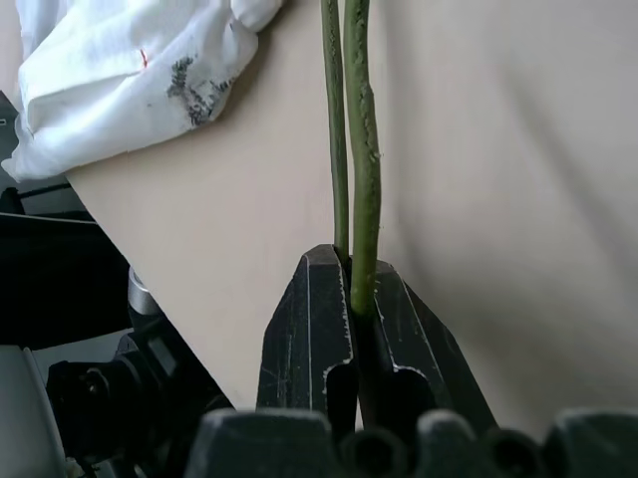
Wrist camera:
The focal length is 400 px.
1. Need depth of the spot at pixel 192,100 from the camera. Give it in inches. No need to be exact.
approx. 6 in
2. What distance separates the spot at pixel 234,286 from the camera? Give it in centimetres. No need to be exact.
approx. 17 cm
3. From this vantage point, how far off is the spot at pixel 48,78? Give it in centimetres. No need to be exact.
approx. 19 cm
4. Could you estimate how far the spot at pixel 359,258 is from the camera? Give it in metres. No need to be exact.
approx. 0.07 m
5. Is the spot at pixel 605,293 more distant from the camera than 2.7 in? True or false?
true
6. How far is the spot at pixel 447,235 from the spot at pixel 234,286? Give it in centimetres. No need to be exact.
approx. 9 cm
